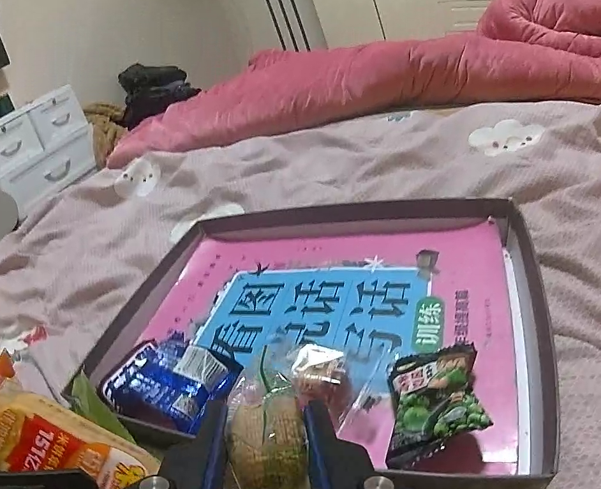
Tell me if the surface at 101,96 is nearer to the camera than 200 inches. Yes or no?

Yes.

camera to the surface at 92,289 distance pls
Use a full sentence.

The distance from the camera to the surface at 92,289 comes out to 15.1 inches.

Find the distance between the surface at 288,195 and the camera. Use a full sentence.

The camera is separated from the surface at 288,195 by 17.8 inches.

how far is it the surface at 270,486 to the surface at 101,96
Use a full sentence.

The distance from the surface at 270,486 to the surface at 101,96 is 94.9 inches.

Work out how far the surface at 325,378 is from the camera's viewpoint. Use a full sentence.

The surface at 325,378 has a depth from the camera of 7.5 inches.

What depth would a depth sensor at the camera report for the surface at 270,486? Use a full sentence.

The surface at 270,486 lies at roughly 3.8 inches from the camera.

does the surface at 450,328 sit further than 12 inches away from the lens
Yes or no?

No.

